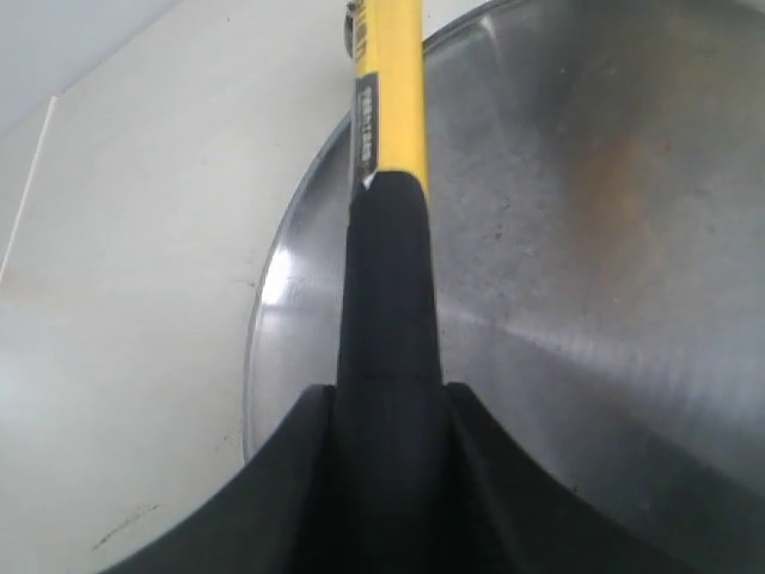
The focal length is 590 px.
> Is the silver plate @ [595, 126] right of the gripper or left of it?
Right
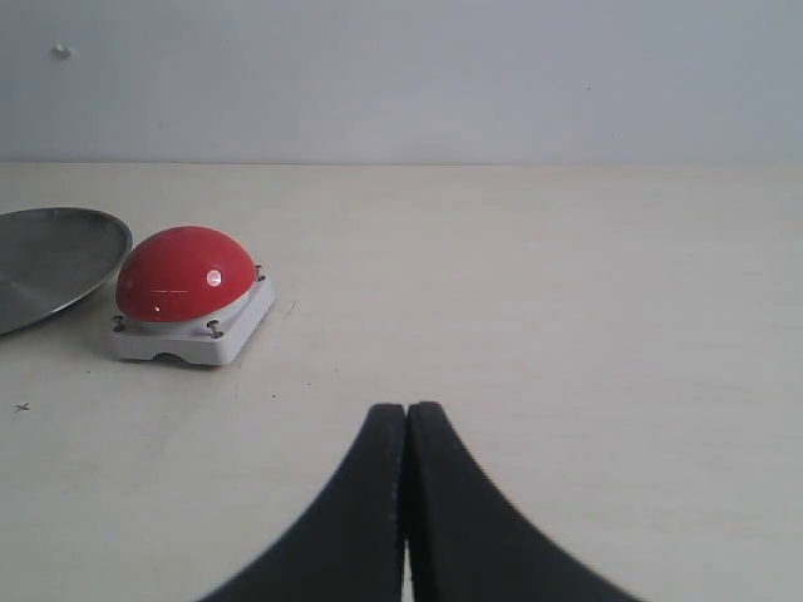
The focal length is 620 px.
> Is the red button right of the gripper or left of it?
Left
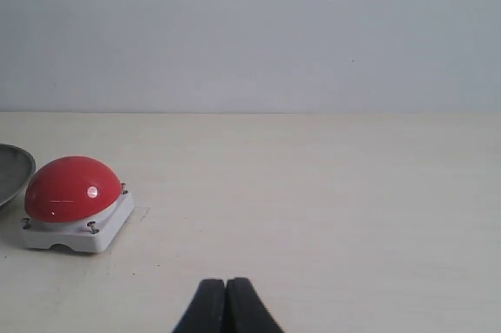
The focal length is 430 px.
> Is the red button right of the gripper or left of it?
Left
